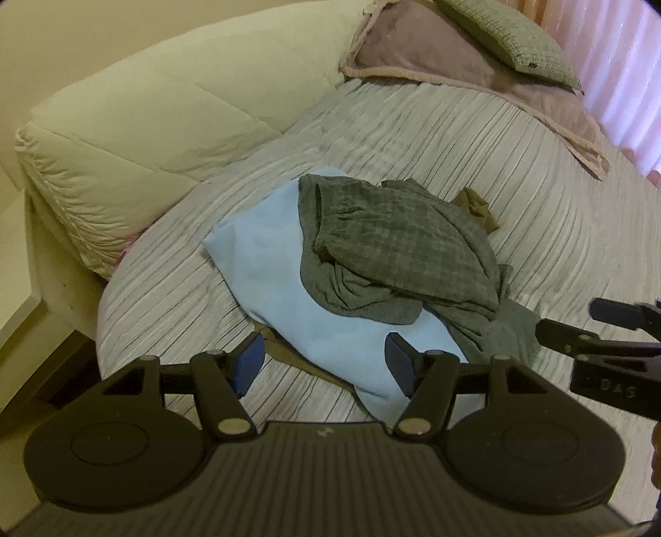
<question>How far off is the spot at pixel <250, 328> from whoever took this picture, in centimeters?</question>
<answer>36.9 cm</answer>
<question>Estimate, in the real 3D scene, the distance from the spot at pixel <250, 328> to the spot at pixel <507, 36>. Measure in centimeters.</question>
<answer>78.3 cm</answer>
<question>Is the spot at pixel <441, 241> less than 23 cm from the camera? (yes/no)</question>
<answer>no</answer>
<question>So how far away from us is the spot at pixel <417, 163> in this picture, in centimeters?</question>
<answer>51.2 cm</answer>
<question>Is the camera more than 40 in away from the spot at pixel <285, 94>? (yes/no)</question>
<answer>no</answer>
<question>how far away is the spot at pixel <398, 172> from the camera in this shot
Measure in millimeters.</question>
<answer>516 mm</answer>
